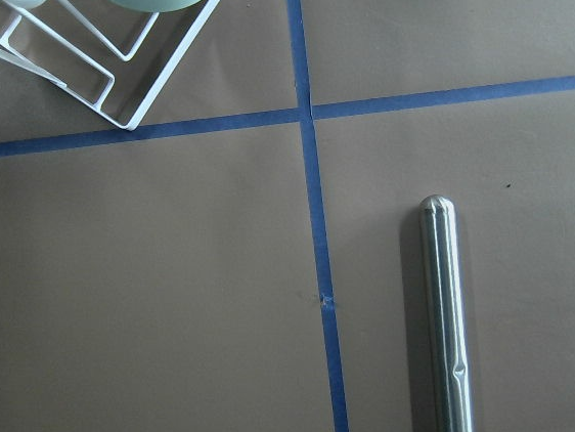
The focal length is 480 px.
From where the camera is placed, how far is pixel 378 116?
0.33 metres

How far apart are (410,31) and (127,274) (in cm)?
26.4

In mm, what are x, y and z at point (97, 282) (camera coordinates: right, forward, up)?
(-136, 342, -47)

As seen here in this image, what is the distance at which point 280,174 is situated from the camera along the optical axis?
33.7 centimetres

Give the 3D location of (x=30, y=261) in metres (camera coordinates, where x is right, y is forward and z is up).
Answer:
(-0.184, 0.342, -0.033)

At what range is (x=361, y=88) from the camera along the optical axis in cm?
33.3

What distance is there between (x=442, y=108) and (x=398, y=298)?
0.454 feet

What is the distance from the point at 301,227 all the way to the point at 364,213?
0.05m

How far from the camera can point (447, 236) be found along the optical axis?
0.32m

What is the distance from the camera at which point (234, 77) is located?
333 mm

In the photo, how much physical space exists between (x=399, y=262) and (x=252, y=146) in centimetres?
13.3

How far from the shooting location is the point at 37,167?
338mm

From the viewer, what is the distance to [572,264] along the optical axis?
1.114 ft

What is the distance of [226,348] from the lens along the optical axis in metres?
0.34

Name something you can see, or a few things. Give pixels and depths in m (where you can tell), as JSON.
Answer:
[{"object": "steel muddler", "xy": [443, 327], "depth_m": 0.326}, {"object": "white cup rack", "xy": [83, 62]}]
